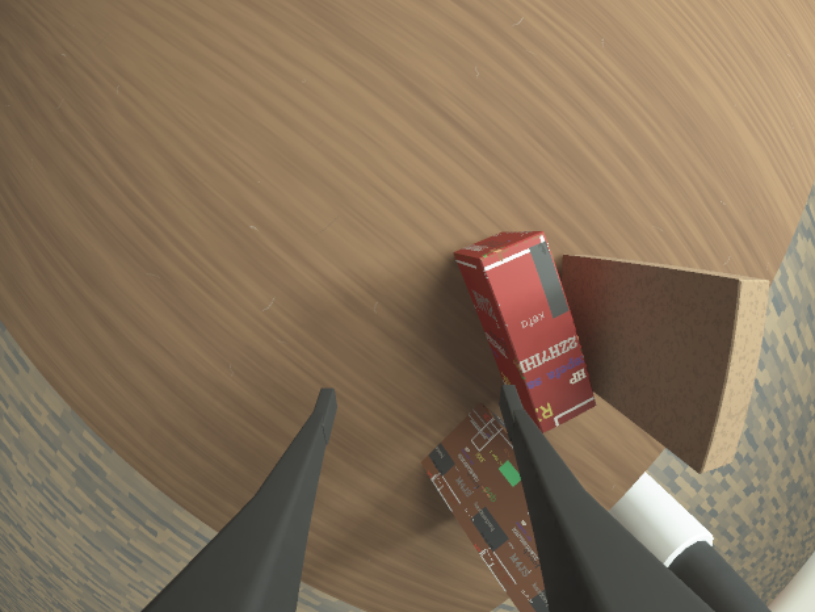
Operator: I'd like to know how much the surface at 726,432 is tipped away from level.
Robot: 0°
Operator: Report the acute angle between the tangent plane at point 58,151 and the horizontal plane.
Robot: 0°
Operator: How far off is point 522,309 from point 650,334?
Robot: 6.6 cm
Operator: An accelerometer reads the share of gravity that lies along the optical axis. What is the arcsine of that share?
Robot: 79°
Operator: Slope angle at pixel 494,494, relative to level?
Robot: 62°
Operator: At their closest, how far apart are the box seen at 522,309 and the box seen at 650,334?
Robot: 0.6 cm
